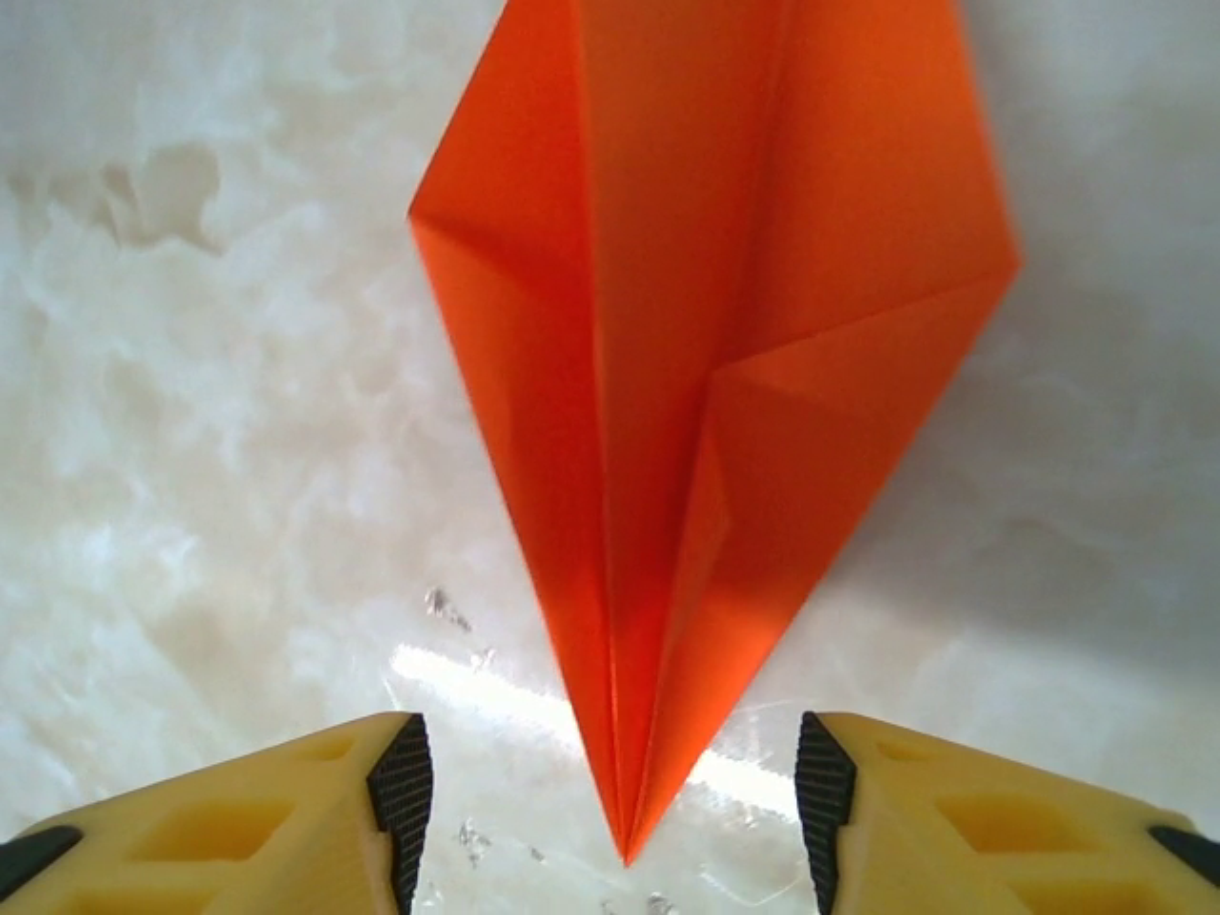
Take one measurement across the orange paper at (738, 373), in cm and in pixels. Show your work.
Physical size ≈ 8.6 cm
Endpoints: (491, 455), (1007, 285)
Size in the image = √((1007 − 491)² + (455 − 285)²) = 543 px
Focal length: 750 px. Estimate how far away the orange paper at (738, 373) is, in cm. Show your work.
Distance from the camera = focal length × physical size / size in the image = 750 × 8.6 / 543 = 11.9 cm
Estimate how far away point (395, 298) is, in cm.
17.1
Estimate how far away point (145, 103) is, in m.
0.19
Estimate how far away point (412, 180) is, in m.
0.17
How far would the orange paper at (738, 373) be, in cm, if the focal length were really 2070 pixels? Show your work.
Distance from the camera = focal length × physical size / size in the image = 2070 × 8.6 / 543 = 32.8 cm
